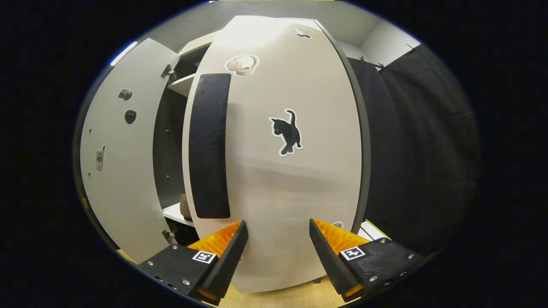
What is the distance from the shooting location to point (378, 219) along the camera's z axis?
561 millimetres

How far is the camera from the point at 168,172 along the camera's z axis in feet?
1.10

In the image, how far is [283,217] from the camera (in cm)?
15.0

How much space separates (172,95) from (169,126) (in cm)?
12.7

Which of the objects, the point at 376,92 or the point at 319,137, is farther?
the point at 376,92

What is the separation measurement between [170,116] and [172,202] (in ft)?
1.05

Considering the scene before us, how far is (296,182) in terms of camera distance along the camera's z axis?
0.15 meters

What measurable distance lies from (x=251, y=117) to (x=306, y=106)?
0.219 ft

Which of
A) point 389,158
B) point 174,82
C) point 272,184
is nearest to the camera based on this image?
point 272,184

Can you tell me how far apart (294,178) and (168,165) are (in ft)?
1.32

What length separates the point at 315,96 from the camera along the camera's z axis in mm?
152

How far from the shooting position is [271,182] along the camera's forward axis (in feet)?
0.48

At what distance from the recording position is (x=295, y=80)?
5.80 inches

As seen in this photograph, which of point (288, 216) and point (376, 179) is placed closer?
point (288, 216)

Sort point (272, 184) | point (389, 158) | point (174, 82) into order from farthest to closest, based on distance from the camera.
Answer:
point (389, 158)
point (174, 82)
point (272, 184)

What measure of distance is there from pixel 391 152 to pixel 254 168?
81.4cm

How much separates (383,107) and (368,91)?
0.14 meters

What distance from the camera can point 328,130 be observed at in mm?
156

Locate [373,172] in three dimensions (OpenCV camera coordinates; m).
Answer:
(0.523, 0.090, 0.591)

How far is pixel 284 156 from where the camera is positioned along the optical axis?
0.15 metres

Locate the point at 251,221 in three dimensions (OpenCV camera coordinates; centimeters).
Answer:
(-2.7, 8.6, 14.4)

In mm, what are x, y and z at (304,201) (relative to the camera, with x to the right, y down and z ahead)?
(35, 60, 154)

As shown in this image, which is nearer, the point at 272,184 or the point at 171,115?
the point at 272,184
